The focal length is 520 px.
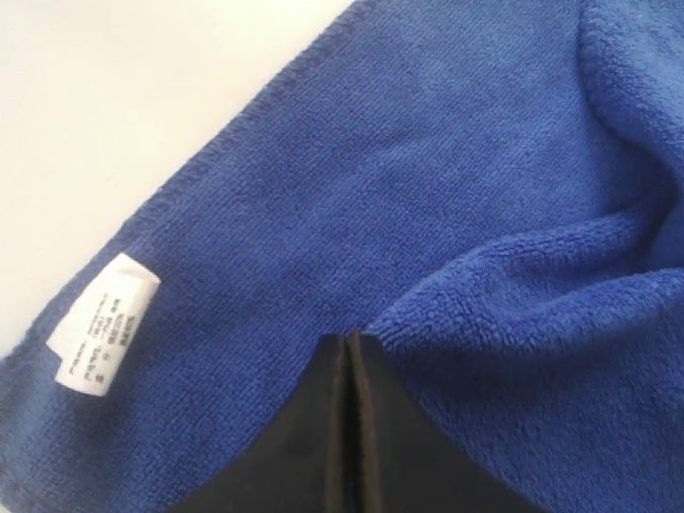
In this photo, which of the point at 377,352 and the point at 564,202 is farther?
the point at 564,202

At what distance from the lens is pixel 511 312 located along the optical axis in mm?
129

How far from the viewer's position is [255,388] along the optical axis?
128mm

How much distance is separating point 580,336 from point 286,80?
0.100 metres

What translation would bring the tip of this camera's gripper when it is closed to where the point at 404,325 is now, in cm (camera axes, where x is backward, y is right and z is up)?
(-0.4, 1.3, 1.0)

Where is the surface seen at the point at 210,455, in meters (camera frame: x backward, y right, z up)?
(-0.124, -0.030, -0.052)

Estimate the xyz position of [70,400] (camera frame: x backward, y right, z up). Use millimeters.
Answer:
(-122, -62, -38)

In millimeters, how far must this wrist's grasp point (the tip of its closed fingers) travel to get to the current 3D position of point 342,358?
19

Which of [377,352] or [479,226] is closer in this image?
[377,352]

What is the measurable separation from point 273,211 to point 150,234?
31 mm

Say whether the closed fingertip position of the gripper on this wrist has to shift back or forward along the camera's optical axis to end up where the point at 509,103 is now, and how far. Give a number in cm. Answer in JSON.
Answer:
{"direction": "forward", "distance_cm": 3.4}

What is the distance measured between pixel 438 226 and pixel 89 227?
3.59 inches

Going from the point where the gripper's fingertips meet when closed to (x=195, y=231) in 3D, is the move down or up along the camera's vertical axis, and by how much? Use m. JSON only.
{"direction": "up", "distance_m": 0.032}

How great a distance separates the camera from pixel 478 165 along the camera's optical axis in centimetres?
14.7

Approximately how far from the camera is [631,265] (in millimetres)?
143

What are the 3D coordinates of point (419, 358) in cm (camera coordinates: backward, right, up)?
(-12.4, 1.9, -3.0)

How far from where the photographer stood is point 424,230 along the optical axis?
0.141m

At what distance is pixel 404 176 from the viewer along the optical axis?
0.144 meters

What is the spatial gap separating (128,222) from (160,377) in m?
0.039

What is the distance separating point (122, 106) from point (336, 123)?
5.8 cm

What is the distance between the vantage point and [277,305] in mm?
133

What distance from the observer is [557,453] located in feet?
0.421

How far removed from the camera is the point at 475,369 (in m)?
0.126

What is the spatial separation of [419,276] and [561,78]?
76mm
